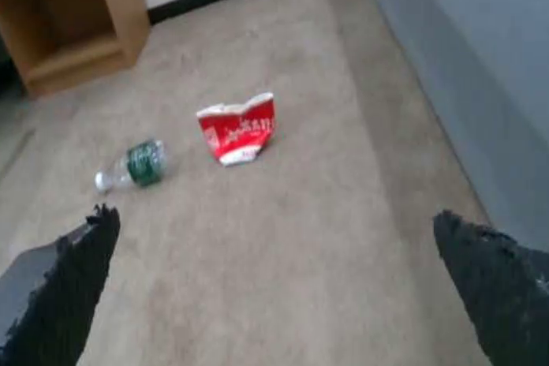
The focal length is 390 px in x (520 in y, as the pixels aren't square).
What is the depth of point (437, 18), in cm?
57.5
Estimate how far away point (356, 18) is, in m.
1.077
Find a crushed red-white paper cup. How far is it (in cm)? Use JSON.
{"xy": [237, 130], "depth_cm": 79.5}
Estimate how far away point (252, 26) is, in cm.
125.9
